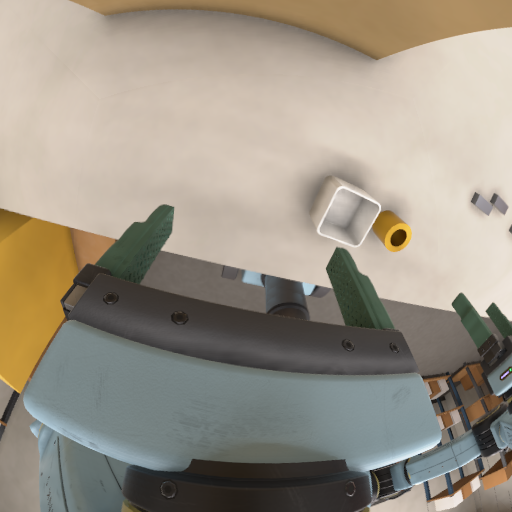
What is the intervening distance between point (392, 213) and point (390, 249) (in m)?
0.061

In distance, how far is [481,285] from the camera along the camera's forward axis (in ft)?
1.455

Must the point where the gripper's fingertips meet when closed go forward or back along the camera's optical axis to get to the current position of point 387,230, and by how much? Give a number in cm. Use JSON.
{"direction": "forward", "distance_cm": 16.1}

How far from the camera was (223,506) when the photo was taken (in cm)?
2.0

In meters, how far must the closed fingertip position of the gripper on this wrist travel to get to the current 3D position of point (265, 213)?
0.210

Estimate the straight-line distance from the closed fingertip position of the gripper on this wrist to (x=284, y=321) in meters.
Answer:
0.091

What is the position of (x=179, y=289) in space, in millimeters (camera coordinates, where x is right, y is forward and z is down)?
(-546, 1583, 239)

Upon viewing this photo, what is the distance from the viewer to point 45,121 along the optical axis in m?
0.244

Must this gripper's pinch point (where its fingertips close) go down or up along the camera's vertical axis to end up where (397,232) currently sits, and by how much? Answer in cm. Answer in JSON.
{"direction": "up", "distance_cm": 2.8}

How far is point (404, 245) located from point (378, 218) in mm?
62

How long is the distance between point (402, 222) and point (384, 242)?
0.043 metres

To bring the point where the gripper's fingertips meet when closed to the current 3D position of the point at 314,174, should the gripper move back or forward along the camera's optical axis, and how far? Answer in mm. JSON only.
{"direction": "forward", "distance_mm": 166}

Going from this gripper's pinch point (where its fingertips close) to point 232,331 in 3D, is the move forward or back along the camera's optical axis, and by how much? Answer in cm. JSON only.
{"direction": "back", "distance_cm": 9.3}

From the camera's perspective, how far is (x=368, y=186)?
323 millimetres

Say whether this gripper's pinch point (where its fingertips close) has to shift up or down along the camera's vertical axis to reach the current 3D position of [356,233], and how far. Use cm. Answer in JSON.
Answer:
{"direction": "up", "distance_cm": 2.2}

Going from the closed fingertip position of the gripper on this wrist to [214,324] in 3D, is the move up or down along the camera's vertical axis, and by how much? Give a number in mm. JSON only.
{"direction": "down", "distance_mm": 30}

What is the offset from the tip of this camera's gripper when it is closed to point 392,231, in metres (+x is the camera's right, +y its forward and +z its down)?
(0.208, 0.158, -0.026)

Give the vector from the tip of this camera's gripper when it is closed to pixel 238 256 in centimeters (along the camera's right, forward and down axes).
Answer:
(-3.0, 24.7, 1.2)

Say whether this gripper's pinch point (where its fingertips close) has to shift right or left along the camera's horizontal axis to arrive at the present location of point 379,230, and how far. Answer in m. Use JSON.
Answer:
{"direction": "right", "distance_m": 0.198}

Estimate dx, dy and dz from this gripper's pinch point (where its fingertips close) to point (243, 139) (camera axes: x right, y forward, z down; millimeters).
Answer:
(-17, 140, -149)
